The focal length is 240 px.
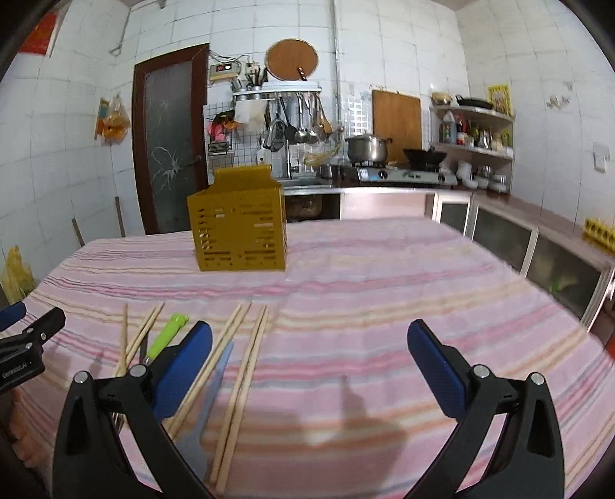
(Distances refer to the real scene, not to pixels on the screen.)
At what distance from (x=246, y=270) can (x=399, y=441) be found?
0.322 m

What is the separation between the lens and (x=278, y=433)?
135 millimetres

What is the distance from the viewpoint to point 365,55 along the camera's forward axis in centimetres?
130.1

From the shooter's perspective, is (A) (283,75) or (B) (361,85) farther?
(B) (361,85)

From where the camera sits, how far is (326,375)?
187mm

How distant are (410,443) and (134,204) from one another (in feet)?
6.829

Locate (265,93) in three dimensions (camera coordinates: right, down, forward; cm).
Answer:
(-28.3, -105.0, 130.0)

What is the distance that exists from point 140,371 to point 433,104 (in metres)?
2.225

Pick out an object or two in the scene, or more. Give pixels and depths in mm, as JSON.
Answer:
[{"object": "dark door", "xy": [169, 134], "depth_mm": 1366}, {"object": "pot", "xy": [367, 148], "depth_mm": 1223}, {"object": "gold perforated utensil holder", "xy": [241, 227], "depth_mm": 348}, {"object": "knife blade", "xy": [210, 395], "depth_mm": 162}]

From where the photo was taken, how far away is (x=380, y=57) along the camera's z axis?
1.314 meters

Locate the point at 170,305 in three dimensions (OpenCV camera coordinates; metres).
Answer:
(-0.189, 0.074, 0.278)

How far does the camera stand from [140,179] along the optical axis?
1.440m

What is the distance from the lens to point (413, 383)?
16.6cm

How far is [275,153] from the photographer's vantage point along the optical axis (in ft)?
4.856

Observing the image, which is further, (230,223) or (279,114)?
(279,114)

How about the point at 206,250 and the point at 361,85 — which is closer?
the point at 206,250

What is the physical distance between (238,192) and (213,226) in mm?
69

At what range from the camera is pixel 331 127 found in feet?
4.813
